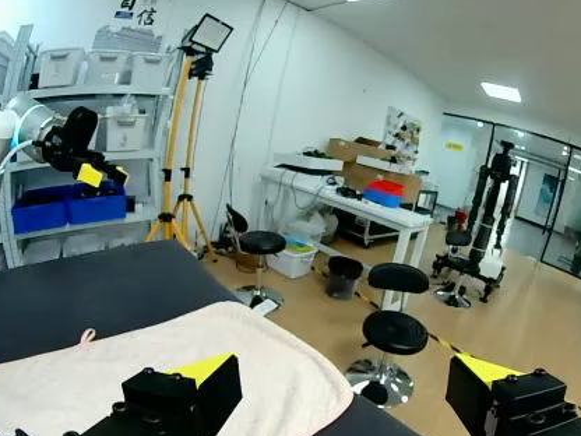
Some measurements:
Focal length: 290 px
<question>distance camera the spot at pixel (186, 143)</question>
<answer>The photo places the spot at pixel (186, 143) at a depth of 7.4 feet.</answer>
<question>The spot at pixel (268, 275) from the spot at pixel (356, 101), distance?</question>
<answer>The spot at pixel (268, 275) and the spot at pixel (356, 101) sit about 8.3 feet from each other.</answer>
<question>The spot at pixel (268, 275) or the spot at pixel (555, 232), which one's closer?</question>
<answer>For the spot at pixel (555, 232) versus the spot at pixel (268, 275), closer to the camera is the spot at pixel (268, 275).</answer>
<question>How far back is the spot at pixel (356, 101) relative to the spot at pixel (291, 390), as seen by the camera?</question>
<answer>Along the optical axis, the spot at pixel (356, 101) lies beyond the spot at pixel (291, 390) by 10.5 feet.</answer>
<question>farther from camera: the spot at pixel (402, 91) or the spot at pixel (192, 69)?</question>
<answer>Of the spot at pixel (402, 91) and the spot at pixel (192, 69), the more remote from the camera is the spot at pixel (402, 91).</answer>
